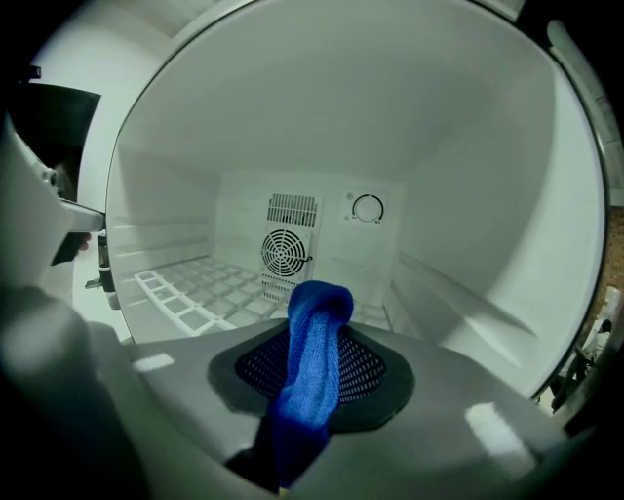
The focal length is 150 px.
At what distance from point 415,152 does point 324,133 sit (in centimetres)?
8.6

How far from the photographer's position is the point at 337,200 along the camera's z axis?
0.218 m

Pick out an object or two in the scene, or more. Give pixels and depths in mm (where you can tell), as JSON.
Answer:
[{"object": "wire shelf", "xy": [190, 292]}, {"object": "cloth", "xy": [314, 362], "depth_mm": 69}]

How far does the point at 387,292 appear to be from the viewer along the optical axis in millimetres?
198

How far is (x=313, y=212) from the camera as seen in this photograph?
9.12 inches

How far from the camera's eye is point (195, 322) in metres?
0.108

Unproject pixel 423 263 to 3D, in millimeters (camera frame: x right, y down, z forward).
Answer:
(98, 15, 115)

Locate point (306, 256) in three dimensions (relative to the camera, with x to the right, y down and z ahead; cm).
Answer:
(-1.3, 1.5, 23.6)

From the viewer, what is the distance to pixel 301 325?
0.264 ft

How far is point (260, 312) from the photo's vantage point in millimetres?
153

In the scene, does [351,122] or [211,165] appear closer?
[351,122]

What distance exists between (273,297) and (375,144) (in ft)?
0.715

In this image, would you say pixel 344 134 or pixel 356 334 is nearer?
pixel 356 334

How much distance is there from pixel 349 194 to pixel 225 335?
218 mm

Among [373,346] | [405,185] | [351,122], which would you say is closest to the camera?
[373,346]

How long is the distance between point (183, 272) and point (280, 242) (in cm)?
17.1

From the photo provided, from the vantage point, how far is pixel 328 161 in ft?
0.590

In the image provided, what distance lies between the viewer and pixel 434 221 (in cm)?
10.7
